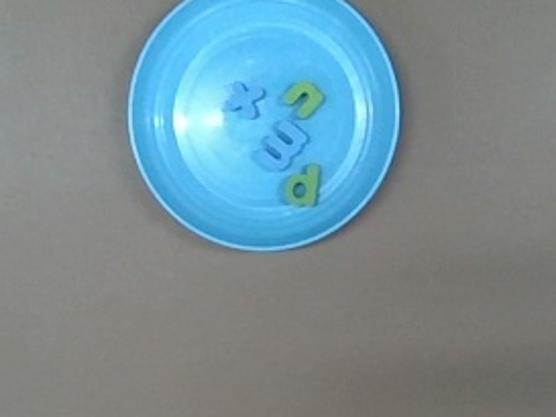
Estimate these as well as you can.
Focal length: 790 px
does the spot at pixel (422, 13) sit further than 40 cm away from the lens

Yes

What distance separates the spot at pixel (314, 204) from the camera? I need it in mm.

Approximately 607 mm.

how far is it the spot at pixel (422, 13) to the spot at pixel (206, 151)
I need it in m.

I'd say 0.192 m.

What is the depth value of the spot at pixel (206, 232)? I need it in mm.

That's 595 mm.

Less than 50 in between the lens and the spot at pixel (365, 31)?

Yes

